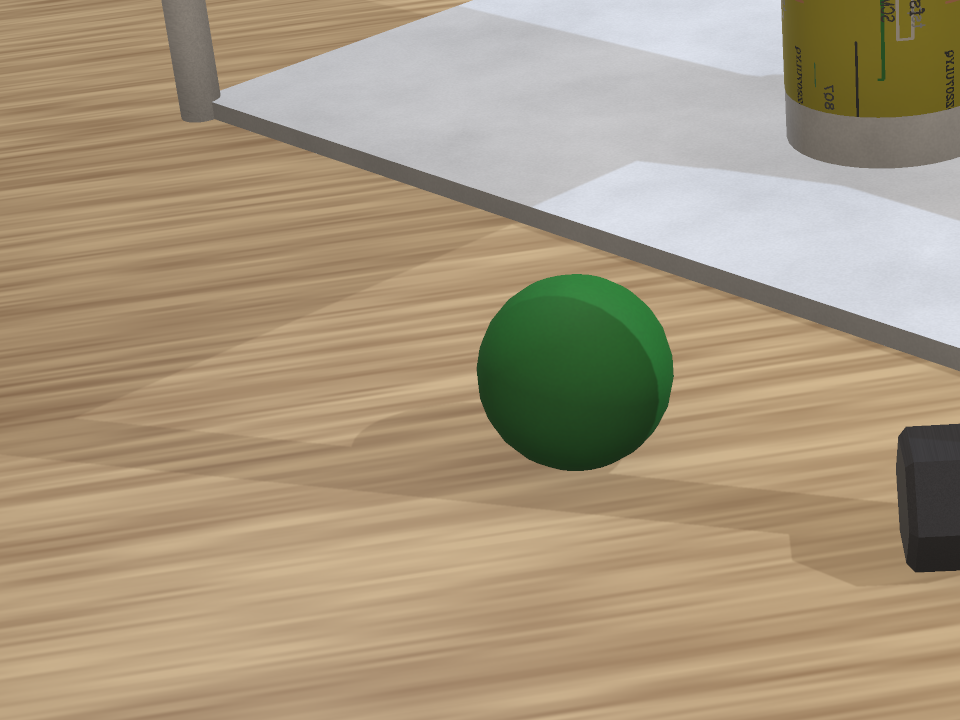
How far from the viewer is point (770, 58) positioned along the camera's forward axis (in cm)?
68.9

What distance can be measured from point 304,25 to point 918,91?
0.919ft

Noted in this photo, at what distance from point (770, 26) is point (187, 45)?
19.3cm

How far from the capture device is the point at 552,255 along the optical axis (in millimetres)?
582

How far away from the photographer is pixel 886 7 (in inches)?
22.70

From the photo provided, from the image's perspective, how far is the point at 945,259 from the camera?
540 millimetres

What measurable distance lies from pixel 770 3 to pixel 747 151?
13.8 cm

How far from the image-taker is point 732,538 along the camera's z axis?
0.443 m

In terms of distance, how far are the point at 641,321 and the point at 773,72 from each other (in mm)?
241

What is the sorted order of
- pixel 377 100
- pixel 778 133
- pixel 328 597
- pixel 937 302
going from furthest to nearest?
pixel 377 100 → pixel 778 133 → pixel 937 302 → pixel 328 597

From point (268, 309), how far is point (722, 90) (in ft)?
0.584

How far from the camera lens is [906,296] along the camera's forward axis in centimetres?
52.3

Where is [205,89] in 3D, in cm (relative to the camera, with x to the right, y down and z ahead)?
(-9.0, -8.8, 70.3)

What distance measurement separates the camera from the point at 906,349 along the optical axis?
1.670 feet

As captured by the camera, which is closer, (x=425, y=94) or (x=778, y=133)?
(x=778, y=133)

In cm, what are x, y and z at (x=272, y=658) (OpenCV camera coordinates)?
(-4.0, 5.8, 42.0)

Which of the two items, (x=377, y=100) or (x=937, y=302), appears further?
(x=377, y=100)

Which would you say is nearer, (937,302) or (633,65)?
(937,302)

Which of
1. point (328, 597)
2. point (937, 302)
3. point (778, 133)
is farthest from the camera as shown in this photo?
point (778, 133)

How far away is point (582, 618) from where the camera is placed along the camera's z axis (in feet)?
1.385

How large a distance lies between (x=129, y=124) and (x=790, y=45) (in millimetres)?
230

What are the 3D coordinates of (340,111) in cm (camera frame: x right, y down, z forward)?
(-4.4, -7.9, 68.5)

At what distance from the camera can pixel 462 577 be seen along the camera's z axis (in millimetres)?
440
